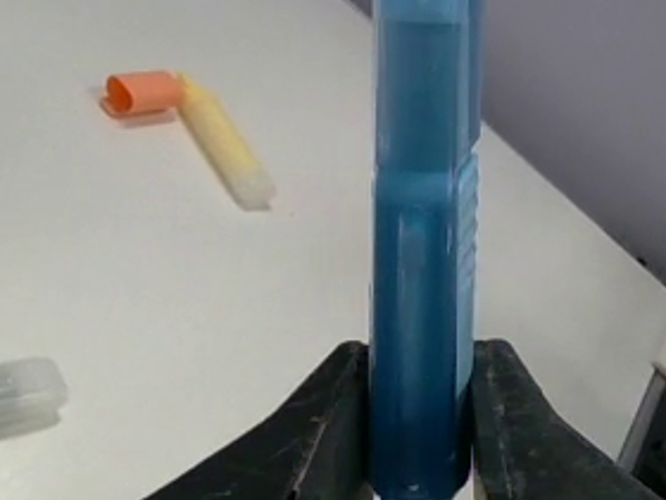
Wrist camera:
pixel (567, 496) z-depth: 81 millimeters
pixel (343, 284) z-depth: 523 millimeters
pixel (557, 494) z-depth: 82 millimeters
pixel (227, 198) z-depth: 523 millimeters
